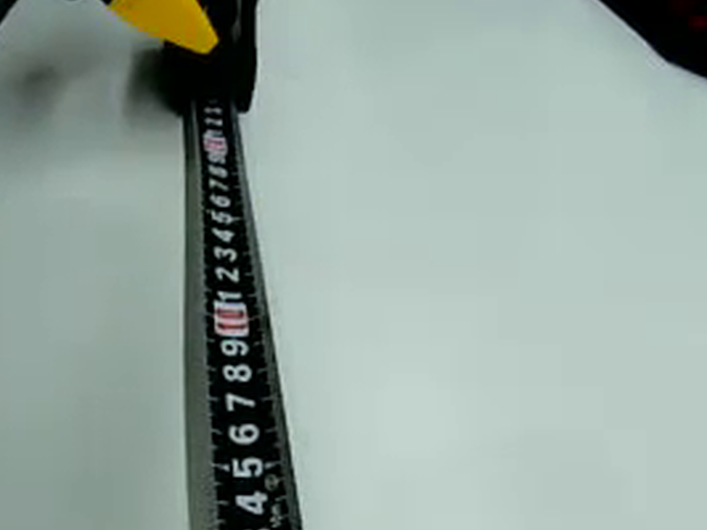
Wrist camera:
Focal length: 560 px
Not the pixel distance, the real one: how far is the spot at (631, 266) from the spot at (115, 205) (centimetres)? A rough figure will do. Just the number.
23

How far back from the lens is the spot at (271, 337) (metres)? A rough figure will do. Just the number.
0.18

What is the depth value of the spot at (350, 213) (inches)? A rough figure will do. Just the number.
9

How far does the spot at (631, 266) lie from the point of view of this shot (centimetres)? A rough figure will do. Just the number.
23

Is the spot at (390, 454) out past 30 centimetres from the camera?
No

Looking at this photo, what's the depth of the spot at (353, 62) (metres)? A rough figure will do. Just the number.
0.31

